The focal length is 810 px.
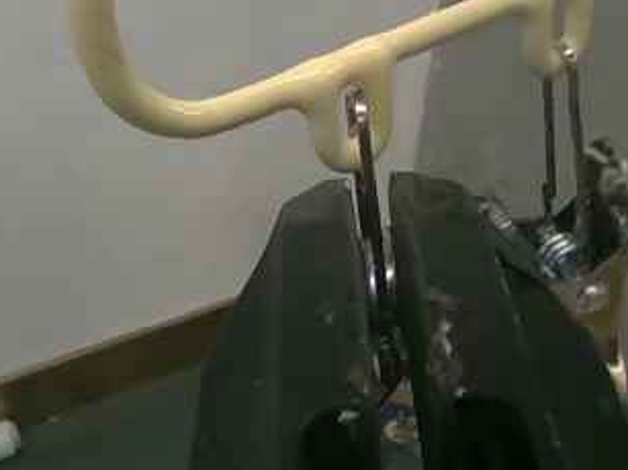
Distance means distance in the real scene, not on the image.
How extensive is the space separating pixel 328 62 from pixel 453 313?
0.172ft

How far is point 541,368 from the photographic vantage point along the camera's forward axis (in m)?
0.068

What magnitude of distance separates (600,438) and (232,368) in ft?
0.101

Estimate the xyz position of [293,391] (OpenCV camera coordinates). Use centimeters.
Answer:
(-0.2, 1.2, 6.7)

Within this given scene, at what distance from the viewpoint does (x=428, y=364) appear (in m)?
0.069

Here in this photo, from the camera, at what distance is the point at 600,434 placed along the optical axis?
0.065 metres

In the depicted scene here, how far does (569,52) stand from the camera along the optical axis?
137mm

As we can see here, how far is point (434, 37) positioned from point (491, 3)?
1.2 cm

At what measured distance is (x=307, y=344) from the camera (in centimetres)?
7.0

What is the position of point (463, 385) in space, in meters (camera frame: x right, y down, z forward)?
(0.012, 0.012, 0.066)

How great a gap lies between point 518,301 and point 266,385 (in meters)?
0.024

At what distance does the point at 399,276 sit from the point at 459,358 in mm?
16

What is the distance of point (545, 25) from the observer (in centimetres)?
13.0

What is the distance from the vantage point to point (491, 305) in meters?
0.073

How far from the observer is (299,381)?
0.221ft

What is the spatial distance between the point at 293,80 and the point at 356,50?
1.1cm

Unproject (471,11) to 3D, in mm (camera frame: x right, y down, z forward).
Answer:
(25, -36, 127)

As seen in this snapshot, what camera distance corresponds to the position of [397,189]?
0.311ft
